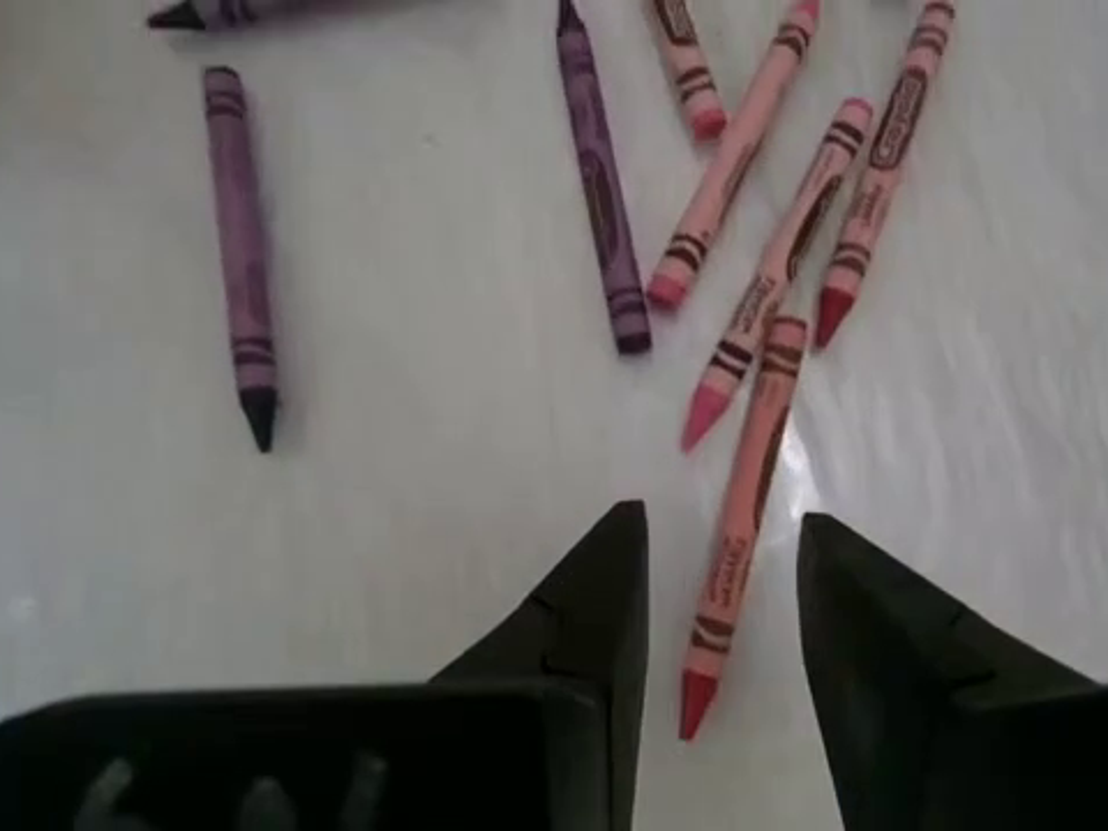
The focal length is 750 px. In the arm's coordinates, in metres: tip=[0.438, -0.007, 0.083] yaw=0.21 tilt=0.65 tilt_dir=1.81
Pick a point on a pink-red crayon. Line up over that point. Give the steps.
Pink-red crayon: pixel (746, 499)
Spot straight below the gripper: (710, 573)
Error right in the picture ≈ 0.008 m
Error up in the picture ≈ 0.016 m
Picture right, in the arm's axes = (cos(yaw), sin(yaw)) = (cos(0.21), sin(0.21)) = (0.978, 0.208)
Picture up, in the arm's axes = (-sin(yaw), cos(yaw)) = (-0.208, 0.978)
Move = error right × picture right + error up × picture up = 0.008 × (0.978, 0.208) + 0.016 × (-0.208, 0.978) = (0.004, 0.017) m
Goal = tip + move = (0.438, -0.007) + (0.004, 0.017) = (0.442, 0.010) m
Length of the move = √(0.004² + 0.017²) = 0.017 m
Lined up to begin with (within 0.02 m)? 0.017 < 0.02, so yes
